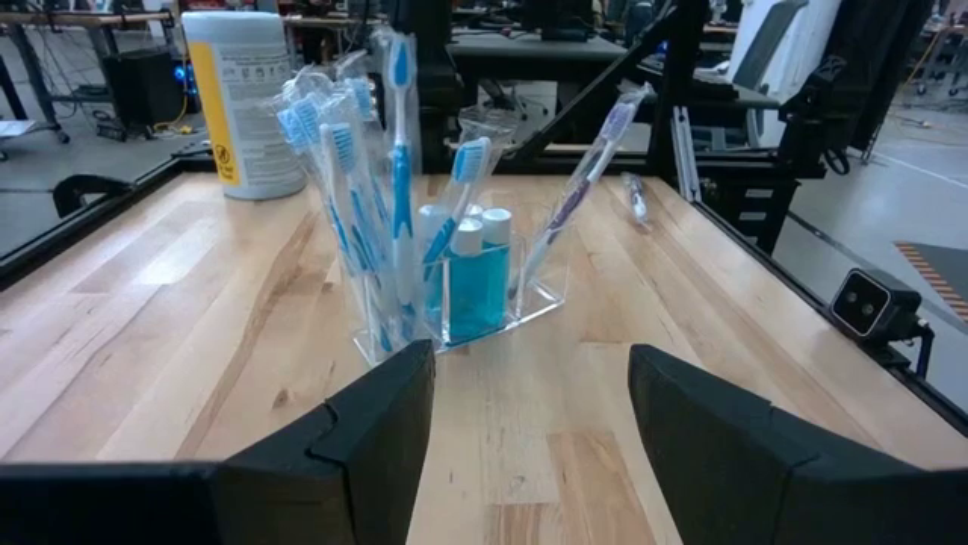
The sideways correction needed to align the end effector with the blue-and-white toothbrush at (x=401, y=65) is 2.4 inches left.
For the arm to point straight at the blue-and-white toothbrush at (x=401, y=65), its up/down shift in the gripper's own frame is 2.9 inches up.
